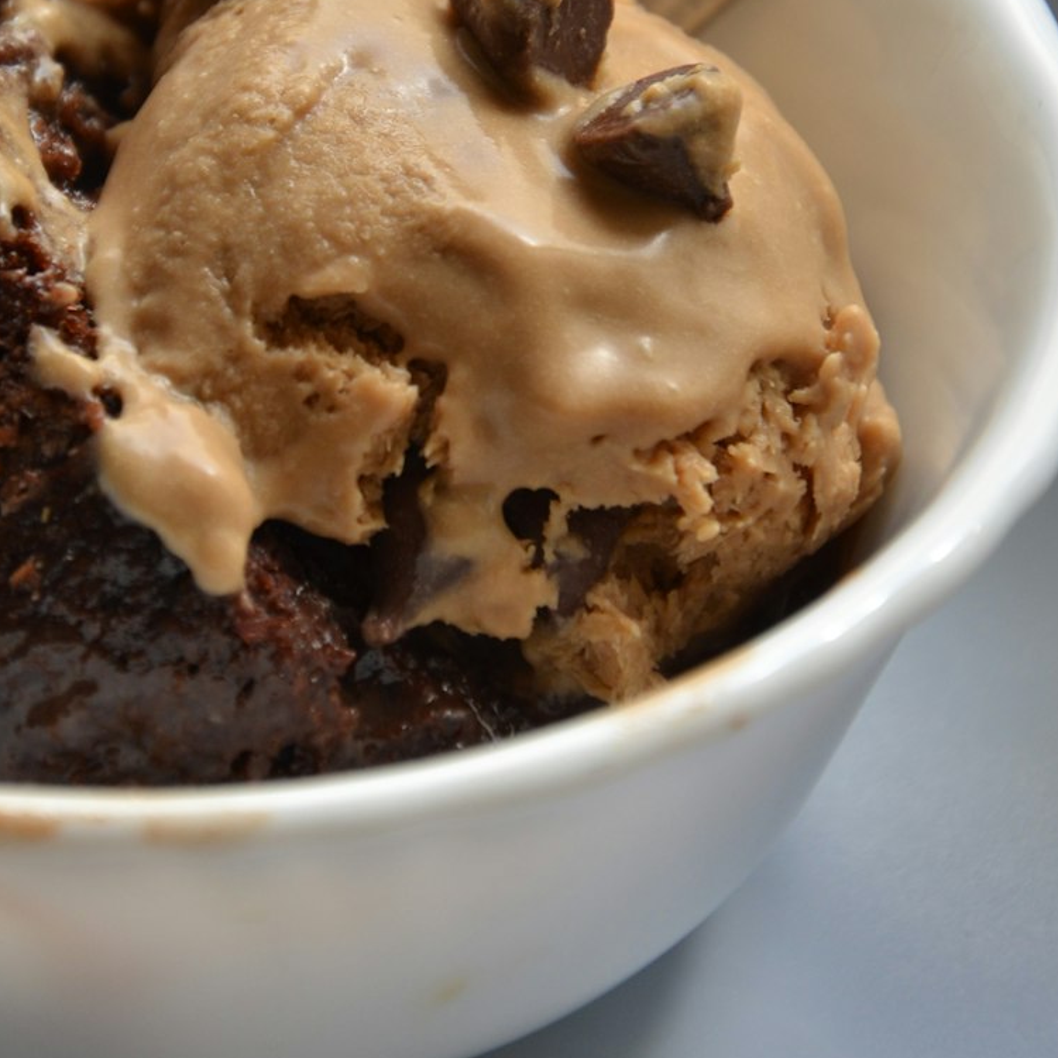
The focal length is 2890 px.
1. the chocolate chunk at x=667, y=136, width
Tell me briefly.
Measured across, the chocolate chunk at x=667, y=136 comes to 1.1 cm.
